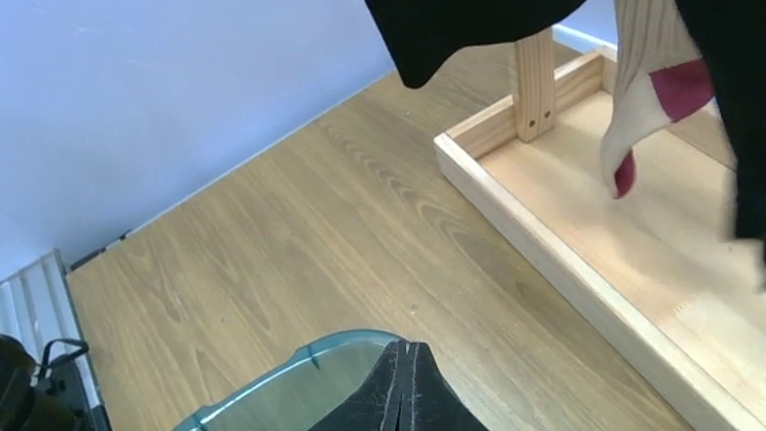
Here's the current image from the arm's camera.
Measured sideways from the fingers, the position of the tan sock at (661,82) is 6.9 in right.
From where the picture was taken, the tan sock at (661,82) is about 15.1 in away.
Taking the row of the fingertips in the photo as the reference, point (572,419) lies below it.
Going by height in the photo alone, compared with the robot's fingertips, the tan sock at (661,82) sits higher.
